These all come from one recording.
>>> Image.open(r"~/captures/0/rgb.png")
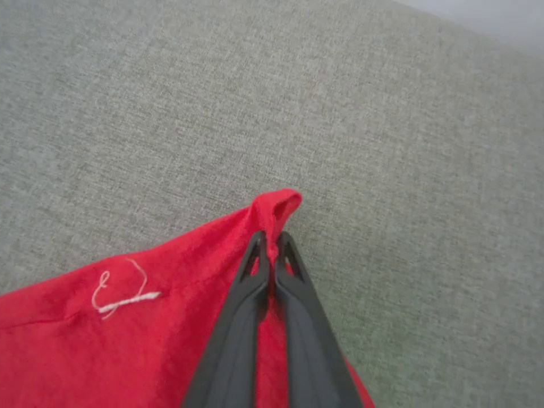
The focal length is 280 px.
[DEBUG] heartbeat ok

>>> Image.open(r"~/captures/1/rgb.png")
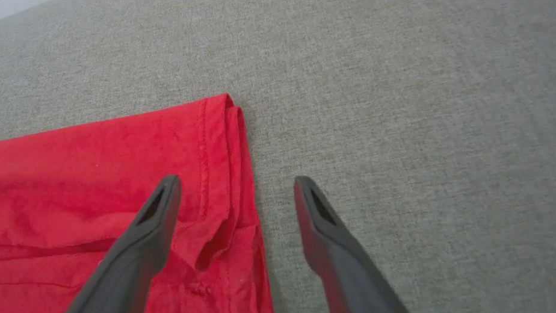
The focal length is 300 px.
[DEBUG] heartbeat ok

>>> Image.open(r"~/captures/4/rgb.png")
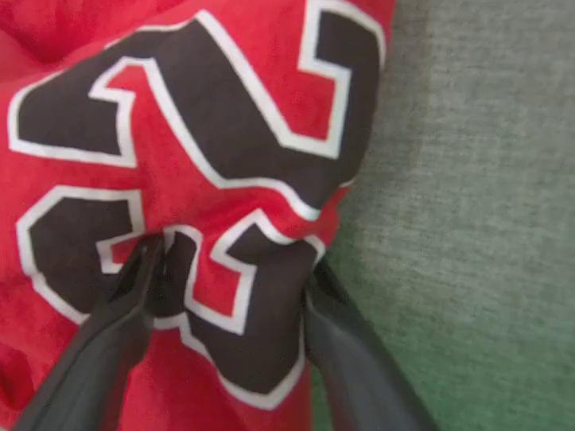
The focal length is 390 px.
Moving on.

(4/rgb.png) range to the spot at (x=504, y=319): 3.4 inches.
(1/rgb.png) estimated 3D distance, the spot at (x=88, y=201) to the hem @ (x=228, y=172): 3.4 inches.
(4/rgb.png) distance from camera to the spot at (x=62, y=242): 3.5 inches.
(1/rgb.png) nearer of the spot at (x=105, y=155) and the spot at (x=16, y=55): The spot at (x=105, y=155).
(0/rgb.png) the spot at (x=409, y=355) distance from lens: 4.8 inches.
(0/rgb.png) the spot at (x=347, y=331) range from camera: 4.7 inches.
